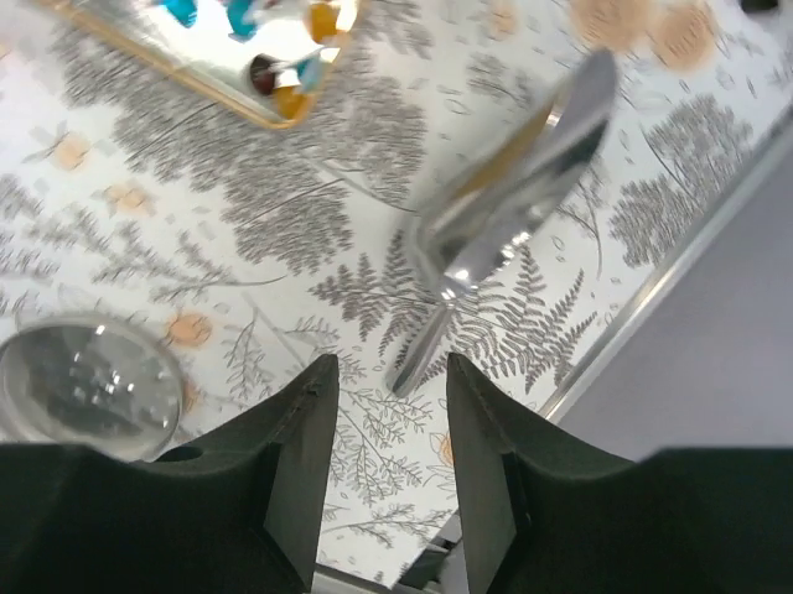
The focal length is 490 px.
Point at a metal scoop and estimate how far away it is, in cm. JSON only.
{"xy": [468, 232], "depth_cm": 21.4}
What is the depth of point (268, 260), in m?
0.235
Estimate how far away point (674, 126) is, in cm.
24.2
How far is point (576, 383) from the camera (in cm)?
29.1
